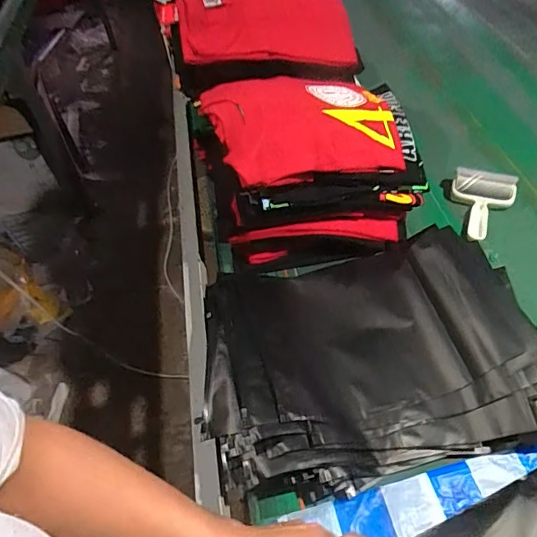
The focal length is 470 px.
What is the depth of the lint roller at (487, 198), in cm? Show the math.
Edges: (477, 169), (477, 241)
True span ≈ 13.2 cm
Span in the image = 241 - 169 = 72 px
Depth = focal length * true span / span in the image = 470 * 13.2 / 72 = 86.2 cm
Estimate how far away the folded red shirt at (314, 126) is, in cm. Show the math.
Edges: (213, 133), (393, 113)
True span ≈ 27.4 cm
Span in the image = sqrt((393 - 213)^2 + (133 - 113)^2) = 181 px
Depth = focal length * true span / span in the image = 470 * 27.4 / 181 = 71.1 cm
